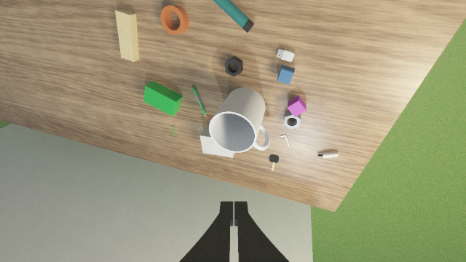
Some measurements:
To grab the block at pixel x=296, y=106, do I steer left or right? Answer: I'd say right.
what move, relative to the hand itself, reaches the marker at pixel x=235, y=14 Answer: Shift 0.003 m to the right, 0.202 m up and 0.228 m forward.
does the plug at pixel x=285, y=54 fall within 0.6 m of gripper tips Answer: yes
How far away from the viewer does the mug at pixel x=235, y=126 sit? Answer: I'd estimate 0.445 m.
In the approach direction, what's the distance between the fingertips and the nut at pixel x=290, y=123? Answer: I'd say 0.276 m.
